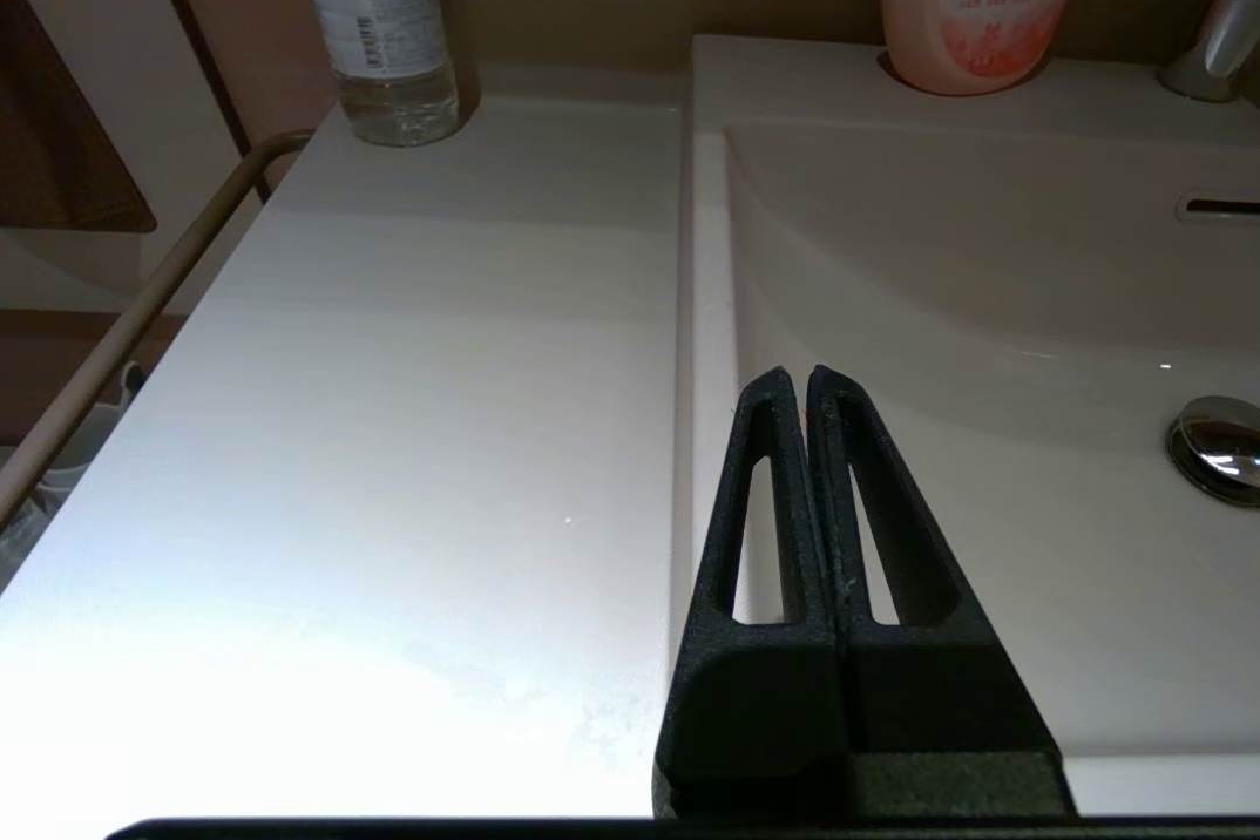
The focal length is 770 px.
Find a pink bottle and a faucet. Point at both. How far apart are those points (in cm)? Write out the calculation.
Pink bottle: pixel (968, 40), depth ≈ 40.1 cm
Faucet: pixel (1197, 75), depth ≈ 44.3 cm
Difference in the image plane ≈ 14.9 cm
Depth difference = 44.3 - 40.1 = 4.2 cm
Distance = √(difference in the image plane² + depth difference²) = √(14.9² + 4.2²) = 15.5 cm
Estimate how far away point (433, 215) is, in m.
0.415
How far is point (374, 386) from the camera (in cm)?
33.0
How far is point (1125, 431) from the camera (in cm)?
43.5
